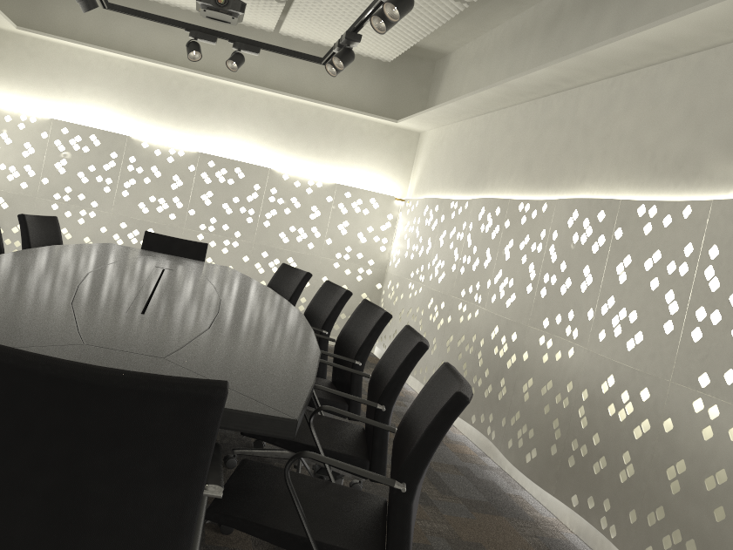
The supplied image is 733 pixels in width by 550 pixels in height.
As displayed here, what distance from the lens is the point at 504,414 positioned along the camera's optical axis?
4.00 metres

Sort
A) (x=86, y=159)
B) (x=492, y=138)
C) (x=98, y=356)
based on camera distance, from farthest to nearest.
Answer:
(x=86, y=159)
(x=492, y=138)
(x=98, y=356)

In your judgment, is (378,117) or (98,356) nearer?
(98,356)

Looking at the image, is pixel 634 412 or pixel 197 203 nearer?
pixel 634 412

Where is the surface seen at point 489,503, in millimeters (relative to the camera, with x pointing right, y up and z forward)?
(535, -996, 3427)

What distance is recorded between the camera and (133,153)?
627 centimetres

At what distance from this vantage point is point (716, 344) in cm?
259

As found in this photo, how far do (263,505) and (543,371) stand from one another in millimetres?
2218

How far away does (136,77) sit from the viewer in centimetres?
634

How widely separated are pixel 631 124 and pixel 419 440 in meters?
2.37

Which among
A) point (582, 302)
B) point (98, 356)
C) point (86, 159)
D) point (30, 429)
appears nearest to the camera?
point (30, 429)

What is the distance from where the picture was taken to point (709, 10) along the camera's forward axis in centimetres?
263

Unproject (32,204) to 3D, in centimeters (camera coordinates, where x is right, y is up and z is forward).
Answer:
(-269, 57, 613)

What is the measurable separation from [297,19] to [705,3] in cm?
366

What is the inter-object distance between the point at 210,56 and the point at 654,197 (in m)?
4.37

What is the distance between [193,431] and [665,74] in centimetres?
279

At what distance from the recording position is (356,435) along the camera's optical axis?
2579 mm

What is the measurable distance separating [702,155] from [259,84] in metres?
4.38

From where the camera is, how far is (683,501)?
2.58 meters

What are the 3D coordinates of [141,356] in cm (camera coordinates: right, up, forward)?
(-51, -19, 174)

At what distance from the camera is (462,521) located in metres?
3.11

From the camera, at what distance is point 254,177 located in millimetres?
6481

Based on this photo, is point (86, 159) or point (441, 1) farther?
point (86, 159)
